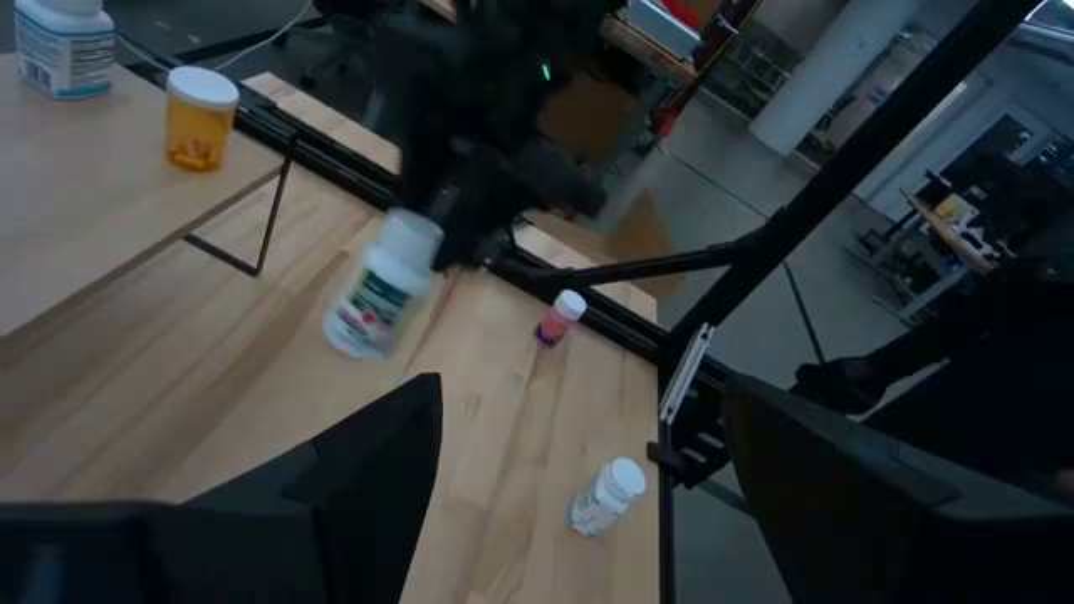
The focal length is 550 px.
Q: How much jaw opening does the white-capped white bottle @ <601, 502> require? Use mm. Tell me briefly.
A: To grasp the white-capped white bottle @ <601, 502>, the gripper must open about 41 mm.
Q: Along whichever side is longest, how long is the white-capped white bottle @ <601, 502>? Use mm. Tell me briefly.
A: The estimate for the length of the white-capped white bottle @ <601, 502> is 93 mm.
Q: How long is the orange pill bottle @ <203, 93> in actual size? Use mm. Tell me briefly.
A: Measured along its longest side, the orange pill bottle @ <203, 93> is about 75 mm.
